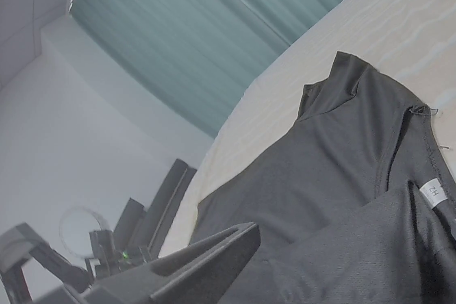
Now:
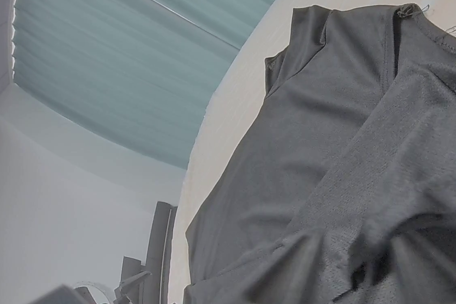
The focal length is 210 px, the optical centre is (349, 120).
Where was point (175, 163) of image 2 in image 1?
[204, 130]
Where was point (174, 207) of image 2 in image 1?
[191, 169]
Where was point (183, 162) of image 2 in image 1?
[212, 132]
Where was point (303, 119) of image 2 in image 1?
[318, 161]
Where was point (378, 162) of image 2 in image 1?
[350, 230]
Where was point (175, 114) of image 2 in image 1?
[216, 86]
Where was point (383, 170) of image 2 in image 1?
[350, 236]
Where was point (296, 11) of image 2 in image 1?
[339, 53]
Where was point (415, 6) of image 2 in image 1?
[427, 108]
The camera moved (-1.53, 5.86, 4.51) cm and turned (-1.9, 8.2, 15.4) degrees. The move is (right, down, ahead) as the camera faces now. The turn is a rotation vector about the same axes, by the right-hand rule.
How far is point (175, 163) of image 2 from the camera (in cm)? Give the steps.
Match in image 1: (204, 130)
Lens distortion: too large to triangulate
Depth by eye: about 197.0 cm
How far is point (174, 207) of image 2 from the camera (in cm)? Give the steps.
Match in image 1: (191, 169)
Lens distortion: too large to triangulate
Depth by eye: about 167.8 cm
